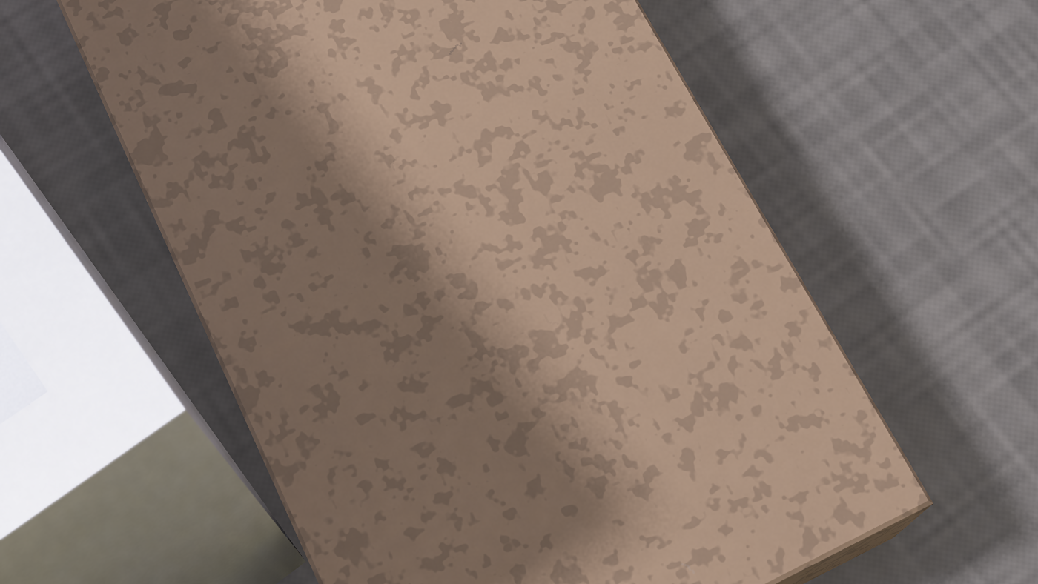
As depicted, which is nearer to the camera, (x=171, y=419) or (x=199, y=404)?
(x=171, y=419)

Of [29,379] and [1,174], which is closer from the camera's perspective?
[1,174]

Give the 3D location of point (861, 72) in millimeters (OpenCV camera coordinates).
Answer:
(78, -50, 362)

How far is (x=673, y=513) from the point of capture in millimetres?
292

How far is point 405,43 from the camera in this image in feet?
1.066

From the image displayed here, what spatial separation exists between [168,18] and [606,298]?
108 mm

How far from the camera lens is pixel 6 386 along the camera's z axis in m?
0.336

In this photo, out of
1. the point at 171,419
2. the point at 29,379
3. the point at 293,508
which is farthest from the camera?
the point at 29,379

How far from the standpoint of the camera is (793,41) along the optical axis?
365 millimetres

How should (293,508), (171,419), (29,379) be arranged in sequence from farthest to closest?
(29,379) > (293,508) > (171,419)

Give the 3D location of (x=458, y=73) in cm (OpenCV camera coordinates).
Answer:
(-1.2, -4.4, 32.3)

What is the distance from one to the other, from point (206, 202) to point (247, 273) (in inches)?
0.68

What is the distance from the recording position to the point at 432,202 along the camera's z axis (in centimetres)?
31.3

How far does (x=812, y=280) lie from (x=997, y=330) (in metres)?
0.041

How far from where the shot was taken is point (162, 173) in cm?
31.6

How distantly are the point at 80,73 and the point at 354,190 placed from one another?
3.51 inches

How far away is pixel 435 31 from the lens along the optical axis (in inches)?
12.82

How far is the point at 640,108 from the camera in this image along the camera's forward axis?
0.320 m

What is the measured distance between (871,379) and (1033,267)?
0.147 ft

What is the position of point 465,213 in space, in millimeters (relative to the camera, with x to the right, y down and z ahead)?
(-11, -16, 312)

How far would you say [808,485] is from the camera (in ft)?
0.964

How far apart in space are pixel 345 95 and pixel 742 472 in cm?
10.9
